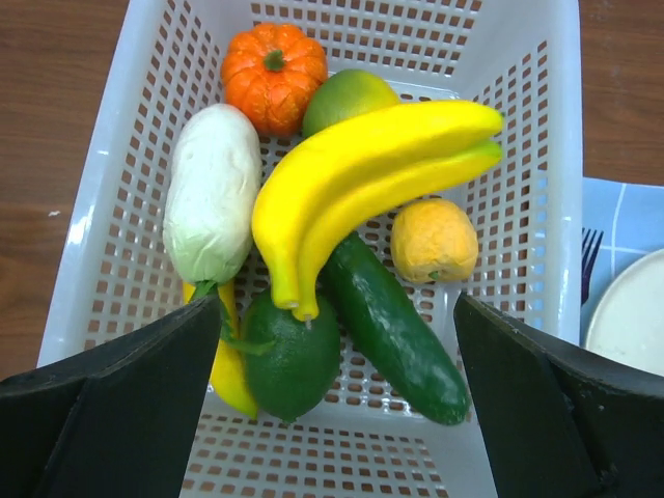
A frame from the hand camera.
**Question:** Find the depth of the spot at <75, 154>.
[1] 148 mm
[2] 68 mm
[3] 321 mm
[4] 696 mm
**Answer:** [3] 321 mm

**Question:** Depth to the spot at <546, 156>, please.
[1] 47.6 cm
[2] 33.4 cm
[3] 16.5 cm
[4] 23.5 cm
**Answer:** [4] 23.5 cm

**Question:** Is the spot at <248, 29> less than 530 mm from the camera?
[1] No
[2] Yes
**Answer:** [2] Yes

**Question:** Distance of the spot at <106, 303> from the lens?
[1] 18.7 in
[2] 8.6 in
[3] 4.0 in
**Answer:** [2] 8.6 in

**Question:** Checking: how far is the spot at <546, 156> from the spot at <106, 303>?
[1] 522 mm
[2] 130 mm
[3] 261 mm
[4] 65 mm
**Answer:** [3] 261 mm

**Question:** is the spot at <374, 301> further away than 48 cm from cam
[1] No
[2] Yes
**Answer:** [1] No

